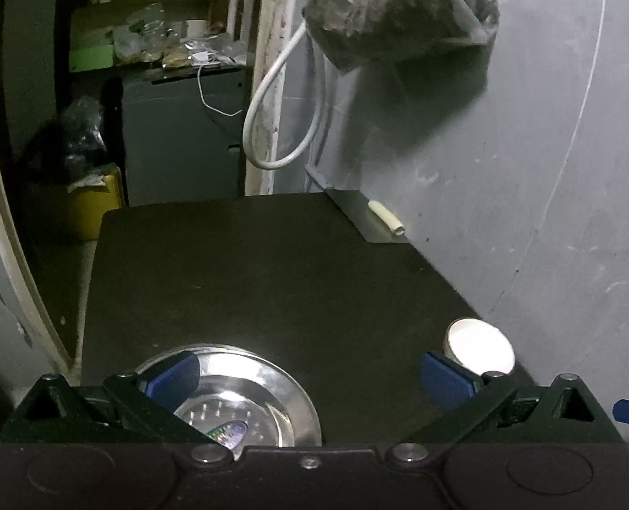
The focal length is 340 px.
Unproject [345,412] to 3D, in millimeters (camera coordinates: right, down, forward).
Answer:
(29, 143, 288)

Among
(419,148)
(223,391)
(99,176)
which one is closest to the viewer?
(223,391)

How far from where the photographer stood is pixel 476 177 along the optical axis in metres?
0.411

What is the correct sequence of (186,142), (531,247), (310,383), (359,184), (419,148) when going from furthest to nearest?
1. (186,142)
2. (359,184)
3. (419,148)
4. (531,247)
5. (310,383)

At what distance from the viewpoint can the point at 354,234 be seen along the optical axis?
0.546 m

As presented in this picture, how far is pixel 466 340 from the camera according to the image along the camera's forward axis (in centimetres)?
34.0

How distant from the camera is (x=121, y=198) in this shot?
149.6cm

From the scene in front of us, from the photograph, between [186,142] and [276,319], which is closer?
[276,319]

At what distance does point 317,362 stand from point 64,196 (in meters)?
1.604

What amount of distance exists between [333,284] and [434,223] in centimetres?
19.0

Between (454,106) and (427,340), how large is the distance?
0.318 metres

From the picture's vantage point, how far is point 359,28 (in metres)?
0.364

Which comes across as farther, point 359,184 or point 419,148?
point 359,184

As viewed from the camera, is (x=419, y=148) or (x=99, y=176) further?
(x=99, y=176)

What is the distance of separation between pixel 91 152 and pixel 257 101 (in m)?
1.182

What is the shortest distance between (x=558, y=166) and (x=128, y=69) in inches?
74.87

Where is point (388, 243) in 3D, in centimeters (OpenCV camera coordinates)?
(11.7, -1.8, 53.7)

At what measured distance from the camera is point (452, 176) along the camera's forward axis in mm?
450

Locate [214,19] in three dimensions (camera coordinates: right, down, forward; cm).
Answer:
(-53.9, -129.3, 149.2)

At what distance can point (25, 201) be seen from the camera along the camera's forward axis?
121.8 centimetres

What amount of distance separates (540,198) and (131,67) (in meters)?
1.888

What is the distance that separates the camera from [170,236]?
46.8 centimetres

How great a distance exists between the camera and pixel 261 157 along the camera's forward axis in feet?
2.737
